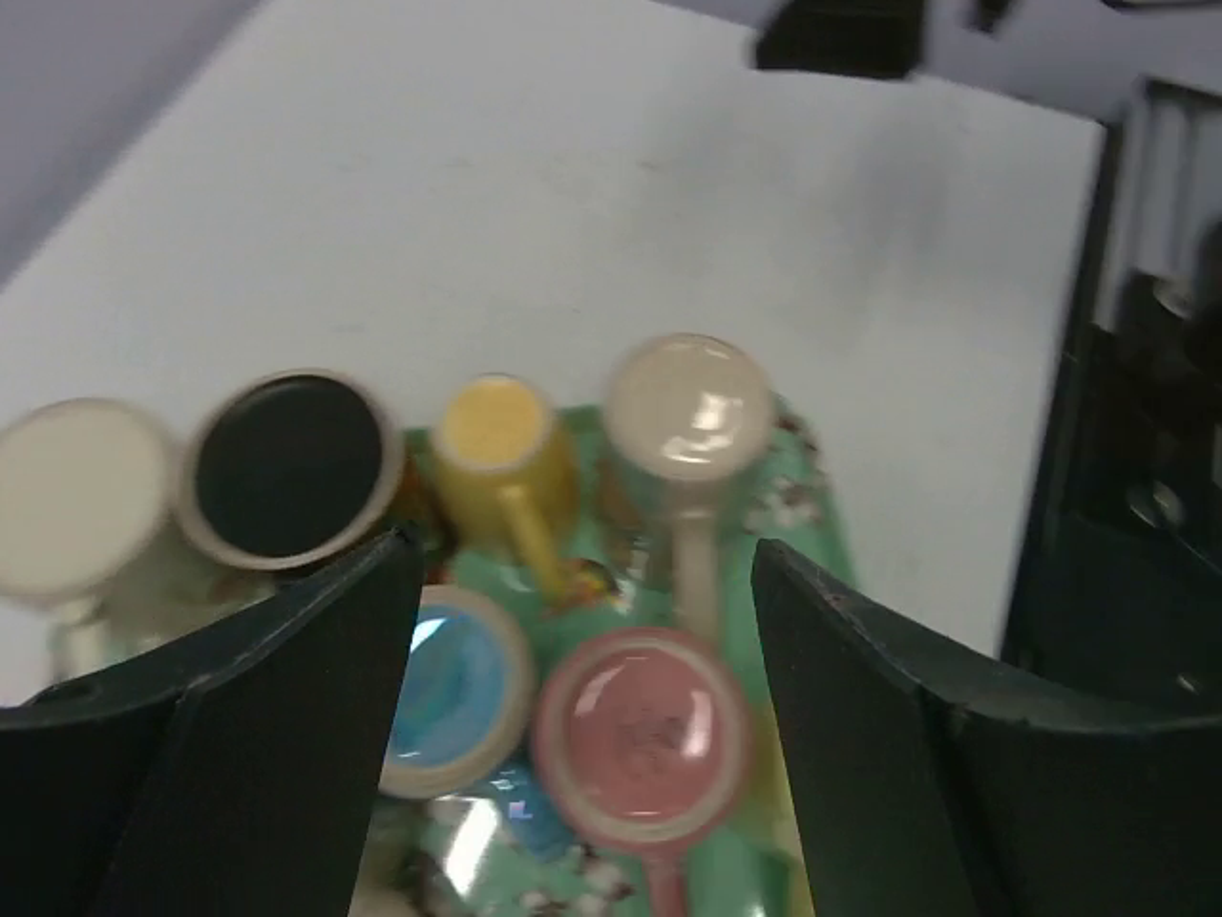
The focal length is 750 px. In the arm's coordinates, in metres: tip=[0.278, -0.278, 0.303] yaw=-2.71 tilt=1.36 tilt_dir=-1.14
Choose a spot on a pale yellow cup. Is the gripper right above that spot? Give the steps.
Pale yellow cup: at (503, 447)
Spot straight below the gripper: (598, 703)
Error right in the image: about -0.048 m
Error up in the image: about 0.118 m
Image right, in the arm's axes = (cos(yaw), sin(yaw)) = (cos(-2.71), sin(-2.71)) = (-0.908, -0.418)
Image up, in the arm's axes = (-sin(yaw), cos(yaw)) = (0.418, -0.908)
Move = error right * image right + error up * image up = -0.048 * (-0.908, -0.418) + 0.118 * (0.418, -0.908) = (0.093, -0.087) m
Goal = tip + move = (0.278, -0.278) + (0.093, -0.087) = (0.371, -0.365) m
Distance to move = sqrt(0.093^2 + (-0.087)^2) = 0.127 m
Lined up (within 0.02 m)? 0.127 >= 0.02, so no
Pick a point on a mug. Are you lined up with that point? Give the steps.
Mug: at (690, 405)
Spot straight below the gripper: (598, 703)
Error right in the image: about 0.039 m
Error up in the image: about 0.122 m
Image right, in the arm's axes = (cos(yaw), sin(yaw)) = (cos(-2.71), sin(-2.71)) = (-0.908, -0.418)
Image up, in the arm's axes = (-sin(yaw), cos(yaw)) = (0.418, -0.908)
Move = error right * image right + error up * image up = 0.039 * (-0.908, -0.418) + 0.122 * (0.418, -0.908) = (0.016, -0.127) m
Goal = tip + move = (0.278, -0.278) + (0.016, -0.127) = (0.294, -0.405) m
Distance to move = sqrt(0.016^2 + (-0.127)^2) = 0.128 m
Lined up (within 0.02 m)? 0.128 >= 0.02, so no
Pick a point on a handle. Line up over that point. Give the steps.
Handle: at (527, 526)
Spot straight below the gripper: (598, 703)
Error right in the image: about -0.036 m
Error up in the image: about 0.088 m
Image right, in the arm's axes = (cos(yaw), sin(yaw)) = (cos(-2.71), sin(-2.71)) = (-0.908, -0.418)
Image up, in the arm's axes = (-sin(yaw), cos(yaw)) = (0.418, -0.908)
Move = error right * image right + error up * image up = -0.036 * (-0.908, -0.418) + 0.088 * (0.418, -0.908) = (0.069, -0.065) m
Goal = tip + move = (0.278, -0.278) + (0.069, -0.065) = (0.347, -0.343) m
Distance to move = sqrt(0.069^2 + (-0.065)^2) = 0.095 m
Already lined up (within 0.02 m)? 0.095 >= 0.02, so no
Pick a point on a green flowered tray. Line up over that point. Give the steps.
Green flowered tray: at (464, 864)
Spot straight below the gripper: (598, 703)
Error right in the image: about -0.068 m
Error up in the image: about -0.060 m
Image right, in the arm's axes = (cos(yaw), sin(yaw)) = (cos(-2.71), sin(-2.71)) = (-0.908, -0.418)
Image up, in the arm's axes = (-sin(yaw), cos(yaw)) = (0.418, -0.908)
Move = error right * image right + error up * image up = -0.068 * (-0.908, -0.418) + (-0.060) * (0.418, -0.908) = (0.037, 0.083) m
Goal = tip + move = (0.278, -0.278) + (0.037, 0.083) = (0.315, -0.195) m
Distance to move = sqrt(0.037^2 + 0.083^2) = 0.091 m
Already lined up (within 0.02 m)? 0.091 >= 0.02, so no
